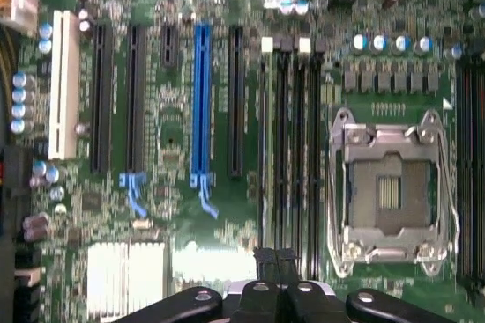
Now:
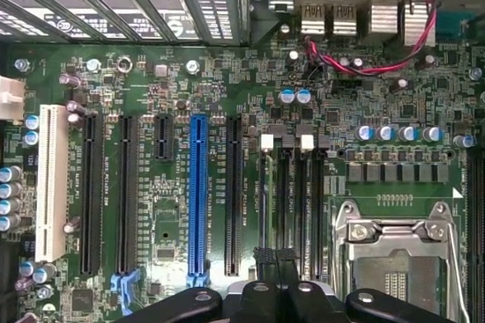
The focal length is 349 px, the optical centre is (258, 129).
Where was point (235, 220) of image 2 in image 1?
[236, 127]
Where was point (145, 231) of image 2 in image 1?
[151, 137]
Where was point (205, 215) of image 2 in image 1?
[209, 120]
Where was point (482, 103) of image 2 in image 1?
[470, 19]
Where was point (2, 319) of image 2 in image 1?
[17, 211]
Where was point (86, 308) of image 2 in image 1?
[96, 209]
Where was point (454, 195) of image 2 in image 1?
[444, 105]
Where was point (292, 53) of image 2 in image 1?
out of view
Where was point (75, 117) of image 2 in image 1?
[86, 26]
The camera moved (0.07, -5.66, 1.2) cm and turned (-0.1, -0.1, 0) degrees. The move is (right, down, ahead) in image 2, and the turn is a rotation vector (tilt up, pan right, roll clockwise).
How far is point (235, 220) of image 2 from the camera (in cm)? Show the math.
Match in image 1: (236, 127)
Lens distortion: small
Corrected for the turn = (236, 127) rotated by (0.1, 0.1, 0) degrees = (237, 126)
Parallax in y = 126 - 220 = -94 px
Pixels from centre = 126 - 129 = -3 px
Depth = (focal length * move down - pixels from centre * move ahead) / parallax = (349 * (-5.66) - (-3) * 1.2) / (-94) = (-1975.34 - (-3.6)) / (-94) = -1971.74 / (-94) = 21.0 cm
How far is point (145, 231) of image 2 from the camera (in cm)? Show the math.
Match in image 1: (151, 137)
Lens distortion: small
Corrected for the turn = (151, 137) rotated by (0.1, 0.1, 0) degrees = (152, 136)
Parallax in y = 136 - 231 = -95 px
Pixels from centre = 136 - 129 = 7 px
Depth = (focal length * move down - pixels from centre * move ahead) / parallax = (349 * (-5.66) - 7 * 1.2) / (-95) = (-1975.34 - 8.4) / (-95) = -1983.74 / (-95) = 20.9 cm
